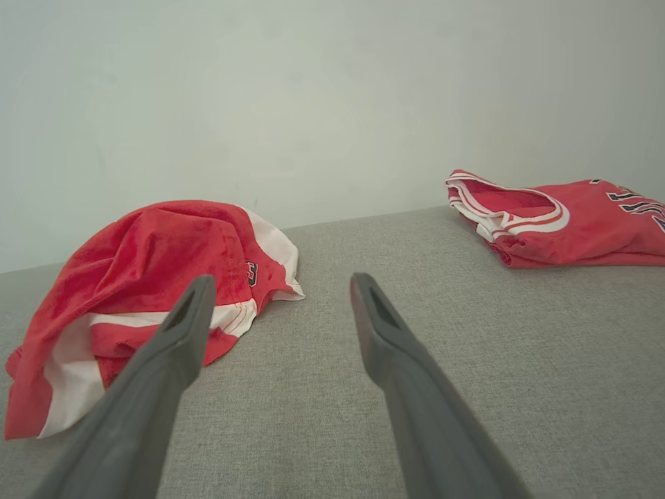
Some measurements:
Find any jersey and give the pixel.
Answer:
578,221
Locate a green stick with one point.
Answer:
I can't spot any green stick.
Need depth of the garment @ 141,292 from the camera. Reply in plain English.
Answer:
I'd say 9.4 in.
